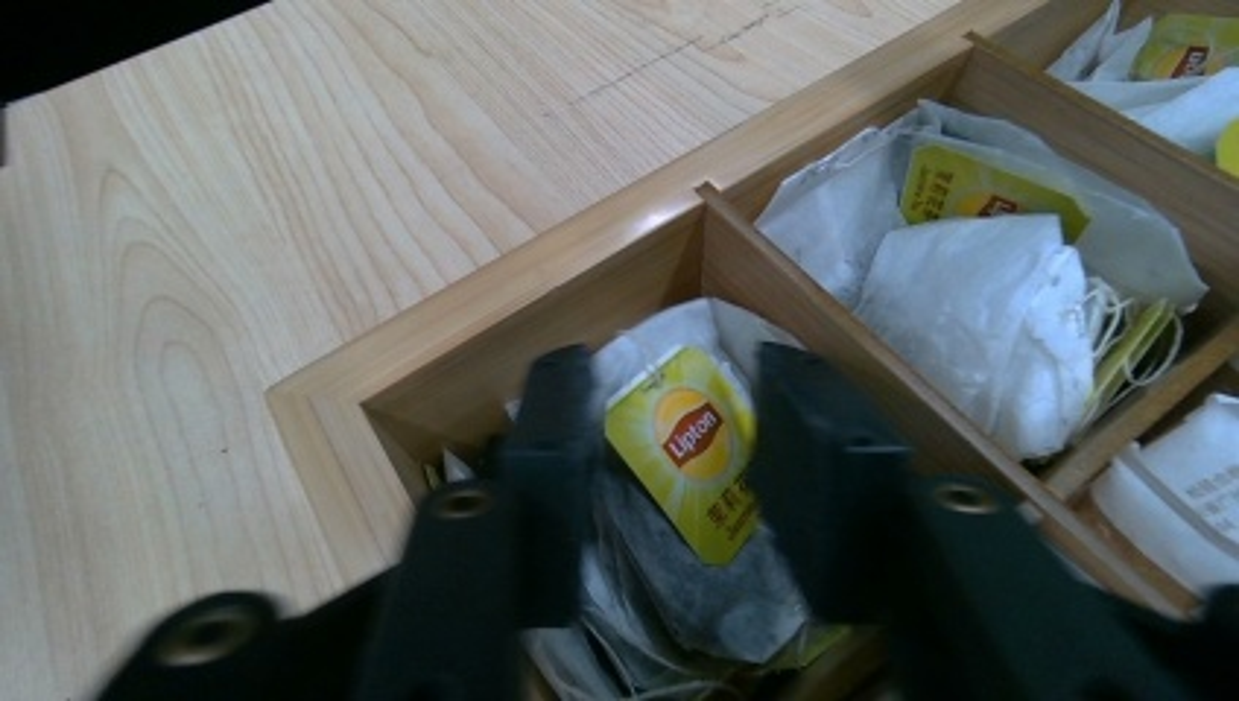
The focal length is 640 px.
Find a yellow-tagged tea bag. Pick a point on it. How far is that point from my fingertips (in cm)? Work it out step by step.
Where the fingertips would meet: pixel (668, 387), depth ≈ 11.2 cm
Yellow-tagged tea bag: pixel (682, 424), depth ≈ 9.2 cm
Ahead = object depth − fingertip depth = 9.2 − 11.2 = -2.0 cm
Right of the fingertips ≈ 0.0 cm
Down from the fingertips ≈ 0.4 cm
Distance = √(ahead² + right² + down²) = √((-2.0)² + 0.0² + 0.4²) = 2.0 cm
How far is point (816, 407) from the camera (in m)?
0.074
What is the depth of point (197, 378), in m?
0.189
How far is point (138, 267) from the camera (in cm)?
21.3
